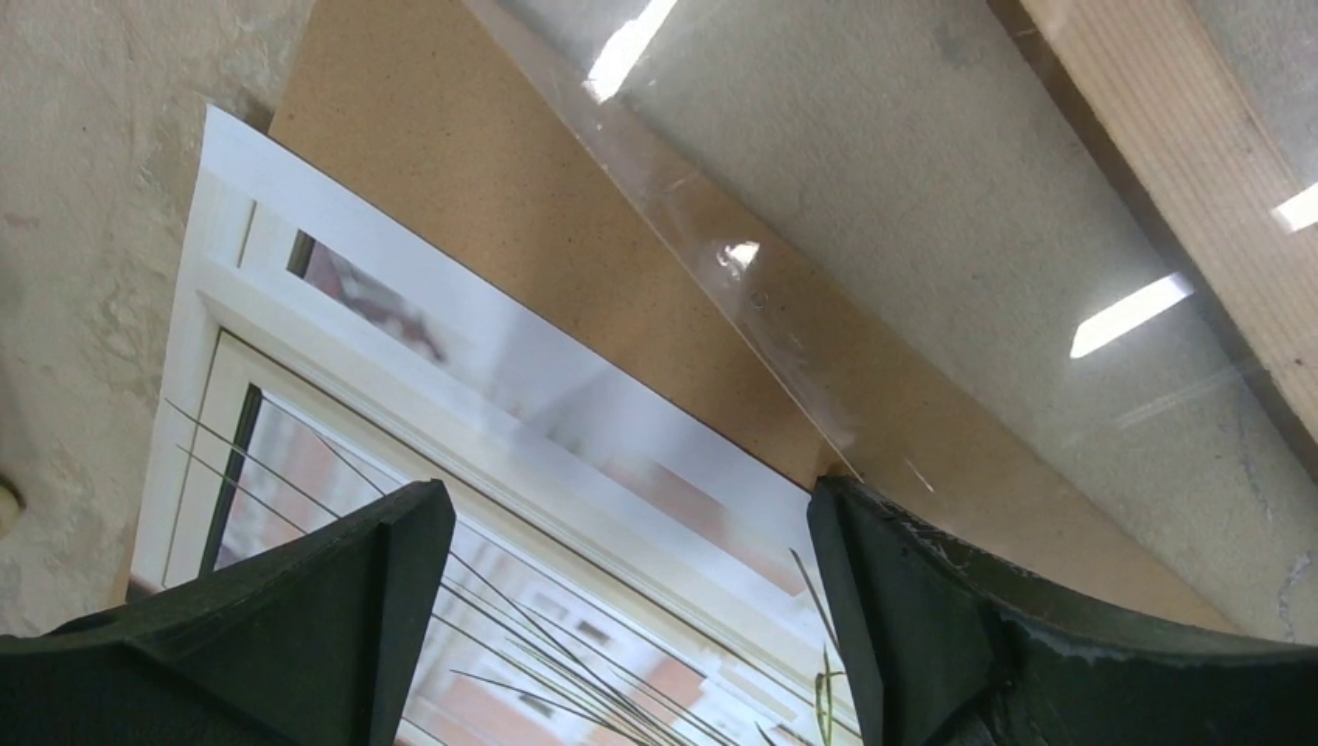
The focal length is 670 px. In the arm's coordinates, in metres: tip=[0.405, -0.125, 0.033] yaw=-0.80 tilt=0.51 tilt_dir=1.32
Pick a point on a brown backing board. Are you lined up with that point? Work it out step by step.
Brown backing board: pixel (414, 115)
Where the gripper would land: (651, 463)
Error right in the image ~ -0.051 m
Error up in the image ~ 0.077 m
Image right, in the arm's axes = (cos(yaw), sin(yaw)) = (cos(-0.80), sin(-0.80)) = (0.697, -0.717)
Image up, in the arm's axes = (-sin(yaw), cos(yaw)) = (0.717, 0.697)
Move = error right * image right + error up * image up = -0.051 * (0.697, -0.717) + 0.077 * (0.717, 0.697) = (0.020, 0.090) m
New position = tip + move = (0.405, -0.125) + (0.020, 0.090) = (0.425, -0.035) m
Length of the move = sqrt(0.020**2 + 0.090**2) = 0.092 m
Lined up (within 0.02 m)? 0.092 >= 0.02, so no
